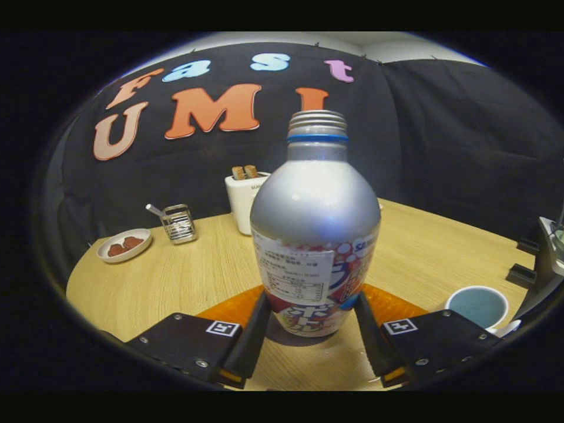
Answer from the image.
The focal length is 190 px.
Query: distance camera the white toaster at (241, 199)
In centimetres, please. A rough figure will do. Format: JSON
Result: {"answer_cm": 41}
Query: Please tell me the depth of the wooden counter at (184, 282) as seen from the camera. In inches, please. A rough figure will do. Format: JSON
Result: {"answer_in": 11}
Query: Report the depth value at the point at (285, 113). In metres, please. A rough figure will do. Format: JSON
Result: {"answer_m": 0.61}
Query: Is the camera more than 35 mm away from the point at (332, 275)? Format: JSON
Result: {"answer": true}
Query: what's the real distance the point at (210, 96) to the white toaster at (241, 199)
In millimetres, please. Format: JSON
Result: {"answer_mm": 485}
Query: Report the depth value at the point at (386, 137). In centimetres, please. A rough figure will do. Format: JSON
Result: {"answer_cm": 71}
